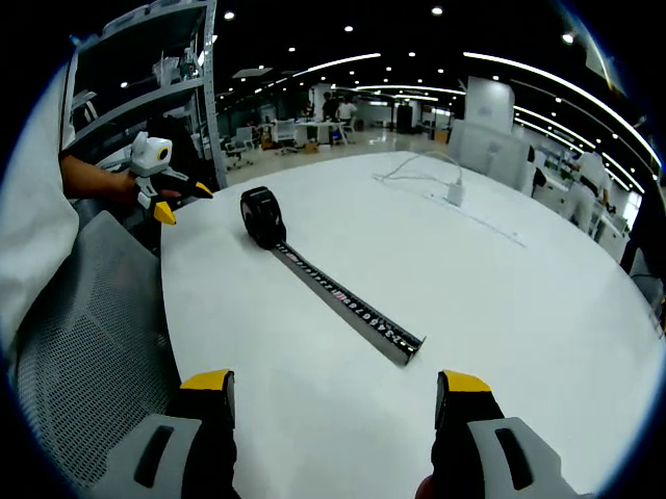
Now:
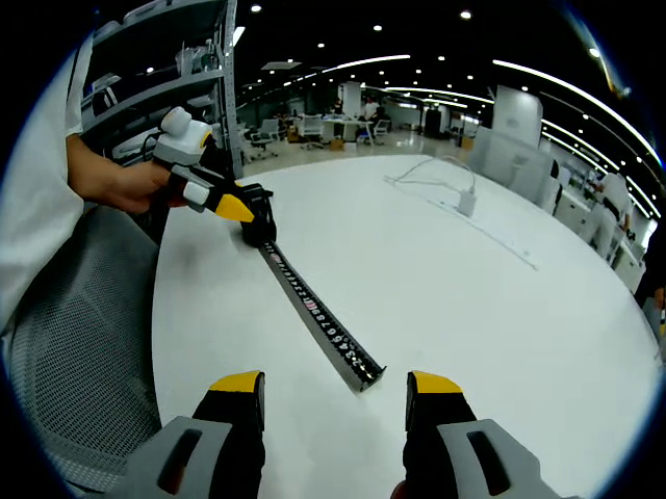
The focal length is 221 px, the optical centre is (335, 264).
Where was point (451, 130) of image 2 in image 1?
[423, 124]
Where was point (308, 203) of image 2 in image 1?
[307, 203]
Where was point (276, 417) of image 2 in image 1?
[331, 406]
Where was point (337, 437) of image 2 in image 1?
[394, 411]
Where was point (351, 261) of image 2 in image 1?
[364, 252]
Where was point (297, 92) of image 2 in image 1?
[268, 98]
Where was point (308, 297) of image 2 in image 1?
[335, 289]
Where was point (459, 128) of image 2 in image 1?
[431, 121]
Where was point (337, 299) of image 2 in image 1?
[361, 288]
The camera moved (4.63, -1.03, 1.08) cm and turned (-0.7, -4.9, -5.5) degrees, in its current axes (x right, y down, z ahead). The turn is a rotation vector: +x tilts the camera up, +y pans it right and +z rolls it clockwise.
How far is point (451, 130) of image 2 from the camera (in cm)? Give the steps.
Same point in image 1: (423, 124)
Lens distortion: too large to triangulate
Depth ~ 438.4 cm
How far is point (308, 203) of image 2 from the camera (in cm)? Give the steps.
Same point in image 1: (307, 203)
Lens distortion: small
Without the rotation = (307, 203) rotated by (0.7, 4.9, 5.5) degrees = (332, 199)
Disparity in x = 332 - 308 = 24 px
Pixels from centre = 332 - 335 = -3 px
Depth = (focal length * move right - pixels from centre * move ahead) / disparity = (221 * 4.63 - (-3) * 1.08) / 24 = (1023.23 - (-3.24)) / 24 = 1026.47 / 24 = 42.8 cm
